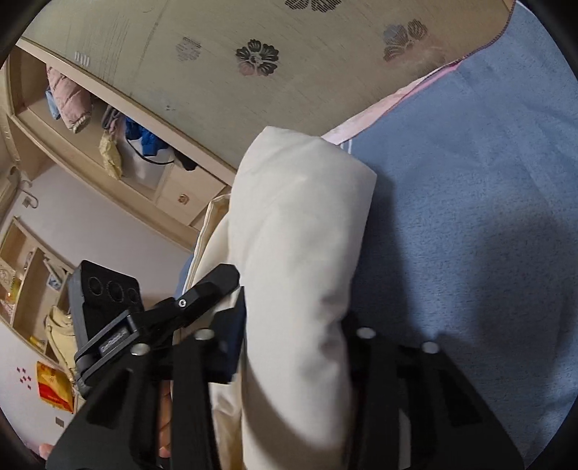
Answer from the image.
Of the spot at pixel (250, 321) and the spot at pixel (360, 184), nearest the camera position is the spot at pixel (250, 321).
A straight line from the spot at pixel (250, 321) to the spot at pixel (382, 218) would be 12 cm long.
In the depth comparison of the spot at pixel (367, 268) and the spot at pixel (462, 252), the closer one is the spot at pixel (462, 252).
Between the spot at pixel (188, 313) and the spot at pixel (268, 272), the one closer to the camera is the spot at pixel (268, 272).
